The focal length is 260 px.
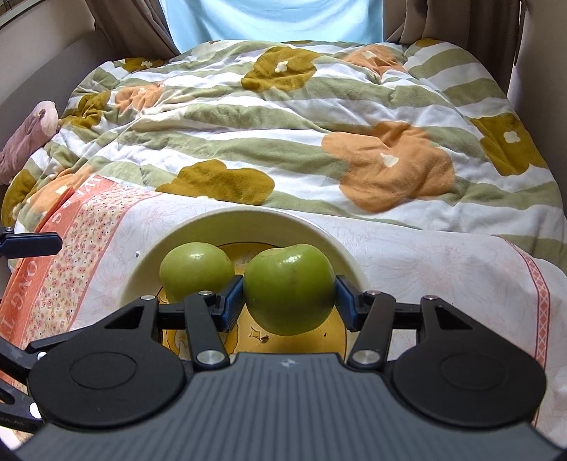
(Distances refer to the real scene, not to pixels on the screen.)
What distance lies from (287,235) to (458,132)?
517mm

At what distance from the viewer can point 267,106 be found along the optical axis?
648 millimetres

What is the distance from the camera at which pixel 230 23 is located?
109.1cm

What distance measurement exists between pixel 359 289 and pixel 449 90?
78.6 centimetres

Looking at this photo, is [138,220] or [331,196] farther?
[331,196]

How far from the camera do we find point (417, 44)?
28.97 inches

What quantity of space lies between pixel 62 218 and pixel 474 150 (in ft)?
2.60

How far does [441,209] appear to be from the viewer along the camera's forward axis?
42.7 cm

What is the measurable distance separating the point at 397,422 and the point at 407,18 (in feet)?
3.57

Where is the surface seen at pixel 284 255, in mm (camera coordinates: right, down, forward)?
(-1, 17, 123)

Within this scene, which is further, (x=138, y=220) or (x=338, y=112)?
(x=338, y=112)

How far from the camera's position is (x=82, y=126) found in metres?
0.76

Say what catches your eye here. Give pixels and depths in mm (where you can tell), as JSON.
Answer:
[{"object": "striped flowered quilt", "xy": [284, 124], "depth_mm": 613}, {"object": "pink soft toy", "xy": [25, 138]}]

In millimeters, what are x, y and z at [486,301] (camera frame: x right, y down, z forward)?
(167, 69, 165)

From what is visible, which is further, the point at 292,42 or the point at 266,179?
the point at 292,42

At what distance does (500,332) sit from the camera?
0.15 m

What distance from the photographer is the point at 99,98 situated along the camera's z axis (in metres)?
0.82

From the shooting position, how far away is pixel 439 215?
1.385 ft
